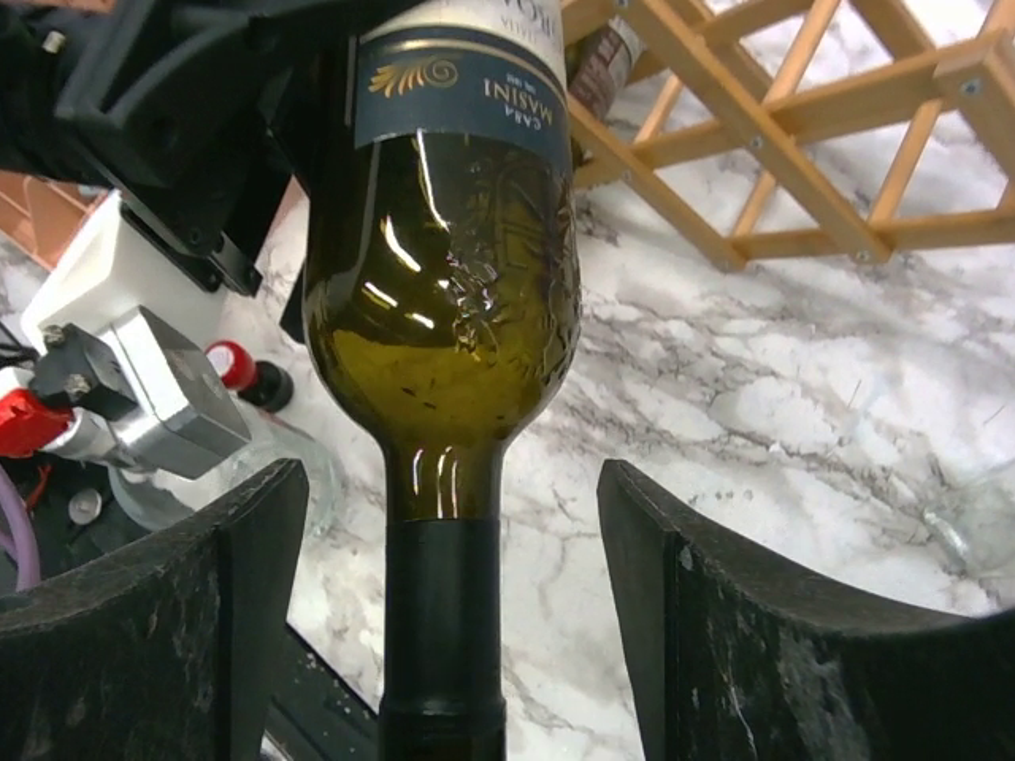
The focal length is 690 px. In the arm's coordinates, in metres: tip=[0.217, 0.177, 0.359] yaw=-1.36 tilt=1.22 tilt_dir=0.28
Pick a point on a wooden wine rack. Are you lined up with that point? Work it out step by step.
Wooden wine rack: pixel (968, 78)
Where the gripper would land if lowered vertically: (464, 480)
Offset right in the image: about 0.180 m
Offset up in the image: about 0.169 m
Image right, in the arm's axes = (cos(yaw), sin(yaw)) = (cos(-1.36), sin(-1.36)) = (0.209, -0.978)
Image up, in the arm's axes = (-sin(yaw), cos(yaw)) = (0.978, 0.209)
Move = offset right * image right + offset up * image up = 0.180 * (0.209, -0.978) + 0.169 * (0.978, 0.209) = (0.203, -0.141) m
Target = tip + move = (0.217, 0.177) + (0.203, -0.141) = (0.420, 0.036) m
Length of the move = sqrt(0.203^2 + (-0.141)^2) = 0.247 m
Lined up (within 0.02 m)? 0.247 >= 0.02, so no
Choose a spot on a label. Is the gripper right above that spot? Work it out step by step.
Label: pixel (459, 70)
Where the gripper would land if lowered vertically: (464, 480)
Offset right in the image: about 0.004 m
Offset up in the image: about 0.096 m
Image right, in the arm's axes = (cos(yaw), sin(yaw)) = (cos(-1.36), sin(-1.36)) = (0.209, -0.978)
Image up, in the arm's axes = (-sin(yaw), cos(yaw)) = (0.978, 0.209)
Move = offset right * image right + offset up * image up = 0.004 * (0.209, -0.978) + 0.096 * (0.978, 0.209) = (0.095, 0.016) m
Target = tip + move = (0.217, 0.177) + (0.095, 0.016) = (0.312, 0.193) m
Length of the move = sqrt(0.095^2 + 0.016^2) = 0.096 m
Lined up (within 0.02 m)? 0.096 >= 0.02, so no
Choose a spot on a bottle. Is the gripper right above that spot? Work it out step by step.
Bottle: pixel (440, 281)
Where the gripper would land if lowered vertically: (464, 480)
Offset right in the image: about -0.001 m
Offset up in the image: about 0.041 m
Image right, in the arm's axes = (cos(yaw), sin(yaw)) = (cos(-1.36), sin(-1.36)) = (0.209, -0.978)
Image up, in the arm's axes = (-sin(yaw), cos(yaw)) = (0.978, 0.209)
Move = offset right * image right + offset up * image up = -0.001 * (0.209, -0.978) + 0.041 * (0.978, 0.209) = (0.040, 0.010) m
Target = tip + move = (0.217, 0.177) + (0.040, 0.010) = (0.257, 0.187) m
Length of the move = sqrt(0.040^2 + 0.010^2) = 0.041 m
Lined up (within 0.02 m)? 0.041 >= 0.02, so no
